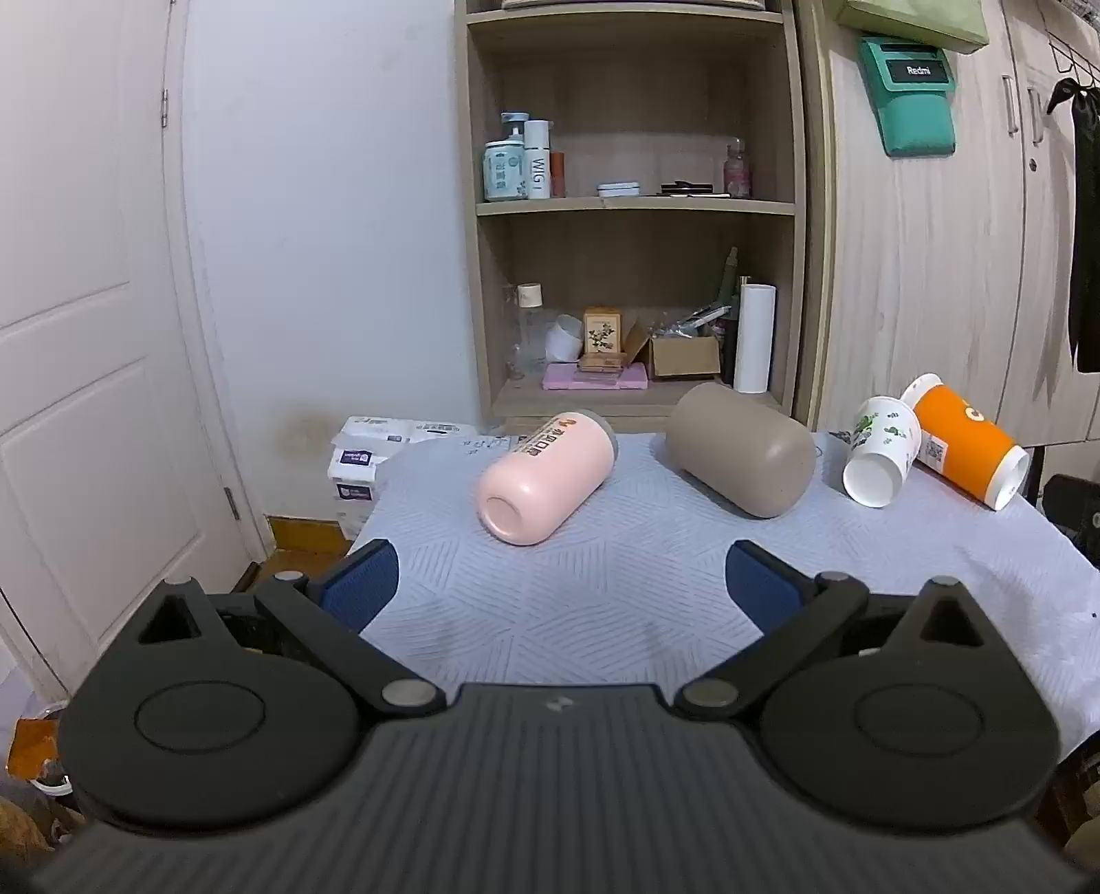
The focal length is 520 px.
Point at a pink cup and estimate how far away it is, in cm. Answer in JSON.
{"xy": [533, 488], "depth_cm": 32.7}
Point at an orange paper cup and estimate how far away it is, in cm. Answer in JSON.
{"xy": [964, 445], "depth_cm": 35.0}
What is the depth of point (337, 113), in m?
0.945
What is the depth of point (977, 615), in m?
0.066
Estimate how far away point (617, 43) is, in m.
0.701
